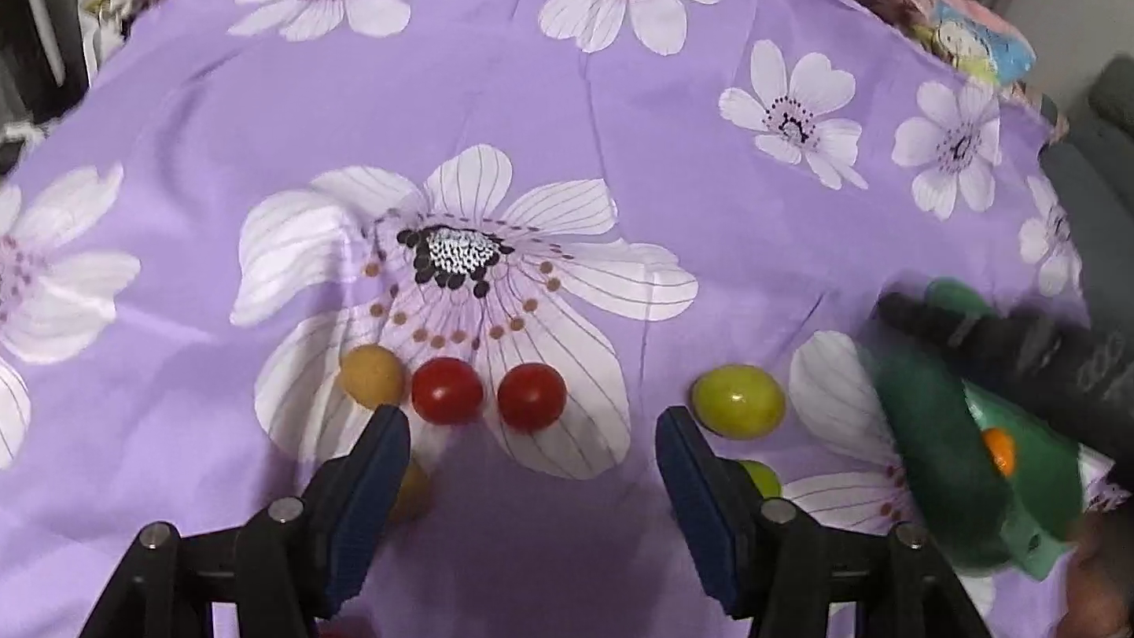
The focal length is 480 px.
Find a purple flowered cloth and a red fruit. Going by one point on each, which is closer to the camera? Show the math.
Purple flowered cloth: at (487, 113), depth ≈ 35.9 cm
Red fruit: at (530, 394), depth ≈ 18.5 cm
Comparison: 18.5 < 35.9
Closer: red fruit
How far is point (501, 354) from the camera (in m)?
0.212
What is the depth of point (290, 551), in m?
0.064
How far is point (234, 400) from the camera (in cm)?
14.1
